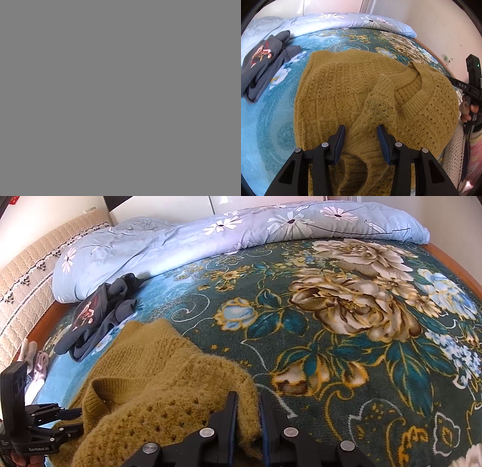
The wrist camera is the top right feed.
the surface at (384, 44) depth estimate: 35 cm
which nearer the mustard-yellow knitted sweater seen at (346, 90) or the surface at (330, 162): the surface at (330, 162)
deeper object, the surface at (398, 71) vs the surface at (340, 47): the surface at (340, 47)
